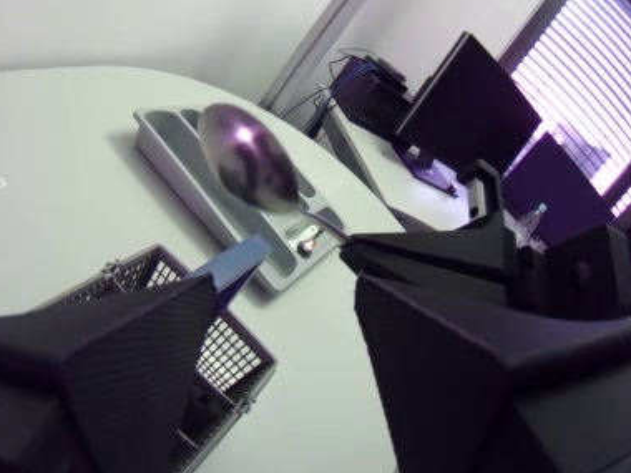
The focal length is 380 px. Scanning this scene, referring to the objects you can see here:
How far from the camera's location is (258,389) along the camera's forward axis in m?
0.278

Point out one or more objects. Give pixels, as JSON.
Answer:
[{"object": "grey organizer", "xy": [165, 131]}, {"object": "spoon", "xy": [246, 156]}]

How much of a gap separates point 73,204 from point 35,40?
367mm

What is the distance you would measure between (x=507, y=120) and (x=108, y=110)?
1426 mm

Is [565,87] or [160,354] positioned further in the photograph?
[565,87]

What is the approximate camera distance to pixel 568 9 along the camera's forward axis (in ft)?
5.202

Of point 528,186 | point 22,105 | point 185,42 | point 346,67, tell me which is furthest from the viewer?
point 528,186

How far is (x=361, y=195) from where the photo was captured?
97.1 cm

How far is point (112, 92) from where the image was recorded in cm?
60.4

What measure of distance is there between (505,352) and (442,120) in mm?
1358

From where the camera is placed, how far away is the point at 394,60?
79.42 inches

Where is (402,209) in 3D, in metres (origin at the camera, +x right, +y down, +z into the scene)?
(0.256, -0.074, 1.082)

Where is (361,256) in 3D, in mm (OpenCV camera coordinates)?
(17, 8, 142)

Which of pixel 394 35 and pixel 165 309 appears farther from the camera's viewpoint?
pixel 394 35

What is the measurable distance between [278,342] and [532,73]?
7.261 ft

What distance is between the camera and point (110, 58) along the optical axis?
66.6 cm

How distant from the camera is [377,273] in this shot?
14.4cm

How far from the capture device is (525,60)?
182.8cm
